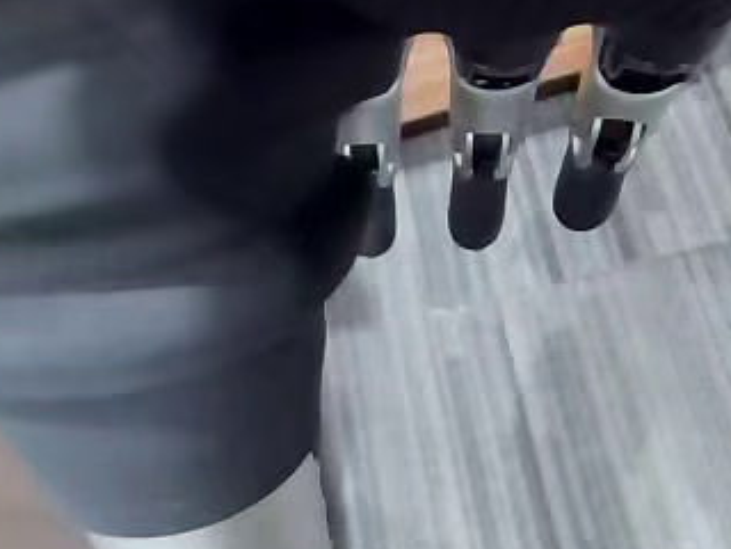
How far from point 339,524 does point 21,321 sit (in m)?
0.666

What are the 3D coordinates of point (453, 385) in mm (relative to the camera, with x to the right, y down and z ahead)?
(93, 116, 718)

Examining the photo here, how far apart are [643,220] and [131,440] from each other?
75.6cm

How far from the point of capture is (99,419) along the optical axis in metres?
0.065

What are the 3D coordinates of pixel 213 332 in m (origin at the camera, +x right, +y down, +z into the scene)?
(-0.013, 0.005, 0.061)

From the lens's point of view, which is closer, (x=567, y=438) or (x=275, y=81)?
(x=275, y=81)

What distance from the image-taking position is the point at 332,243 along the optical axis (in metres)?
0.066

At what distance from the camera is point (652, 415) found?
64.8cm

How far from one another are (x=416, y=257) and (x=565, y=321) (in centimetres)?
18.5

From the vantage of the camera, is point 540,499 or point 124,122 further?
point 540,499

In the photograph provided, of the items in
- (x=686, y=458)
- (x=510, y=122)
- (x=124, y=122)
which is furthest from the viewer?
(x=686, y=458)

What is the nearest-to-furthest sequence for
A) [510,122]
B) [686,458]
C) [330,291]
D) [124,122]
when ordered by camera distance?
[124,122]
[330,291]
[510,122]
[686,458]

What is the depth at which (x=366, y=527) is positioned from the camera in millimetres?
668

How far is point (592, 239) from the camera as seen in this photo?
0.756 metres

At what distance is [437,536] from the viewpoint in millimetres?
645

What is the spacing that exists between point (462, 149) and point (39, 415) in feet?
0.428

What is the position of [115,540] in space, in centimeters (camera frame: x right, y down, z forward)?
(-2.9, 3.0, 7.7)

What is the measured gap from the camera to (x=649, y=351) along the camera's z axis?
0.680m

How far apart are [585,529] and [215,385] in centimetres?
63.1

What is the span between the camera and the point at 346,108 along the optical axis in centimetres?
6.2

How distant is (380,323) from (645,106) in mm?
638

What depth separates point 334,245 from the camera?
2.61 inches

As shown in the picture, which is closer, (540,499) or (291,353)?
(291,353)
